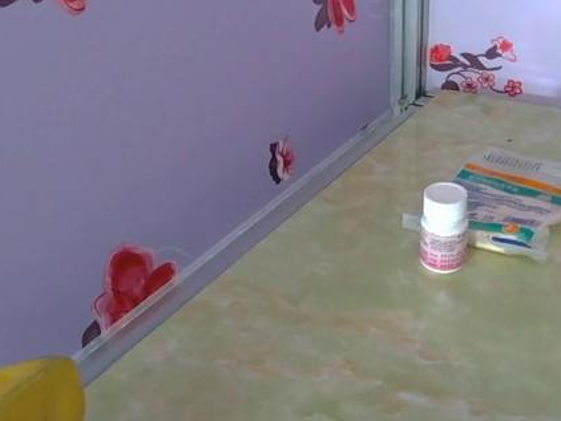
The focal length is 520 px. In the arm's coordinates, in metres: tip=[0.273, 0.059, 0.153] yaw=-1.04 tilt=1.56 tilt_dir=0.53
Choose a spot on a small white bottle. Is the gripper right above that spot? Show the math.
Small white bottle: at (443, 227)
Where the gripper would land: below the image
Error right in the image ≈ 0.056 m
Error up in the image ≈ 0.186 m
Image right, in the arm's axes = (cos(yaw), sin(yaw)) = (cos(-1.04), sin(-1.04)) = (0.506, -0.862)
Image up, in the arm's axes = (-sin(yaw), cos(yaw)) = (0.862, 0.506)
Move = error right × image right + error up × image up = 0.056 × (0.506, -0.862) + 0.186 × (0.862, 0.506) = (0.189, 0.046) m
Goal = tip + move = (0.273, 0.059) + (0.189, 0.046) = (0.462, 0.105) m
Length of the move = √(0.189² + 0.046²) = 0.195 m
Lined up (within 0.02 m)? 0.195 ≥ 0.02, so no
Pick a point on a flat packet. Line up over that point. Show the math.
Flat packet: at (513, 191)
Where the gripper would land: below the image
Error right in the image ≈ 0.123 m
Error up in the image ≈ 0.269 m
Image right, in the arm's axes = (cos(yaw), sin(yaw)) = (cos(-1.04), sin(-1.04)) = (0.506, -0.862)
Image up, in the arm's axes = (-sin(yaw), cos(yaw)) = (0.862, 0.506)
Move = error right × image right + error up × image up = 0.123 × (0.506, -0.862) + 0.269 × (0.862, 0.506) = (0.294, 0.030) m
Goal = tip + move = (0.273, 0.059) + (0.294, 0.030) = (0.567, 0.089) m
Length of the move = √(0.294² + 0.030²) = 0.296 m
Lined up before moving (within 0.02 m)? 0.296 ≥ 0.02, so no
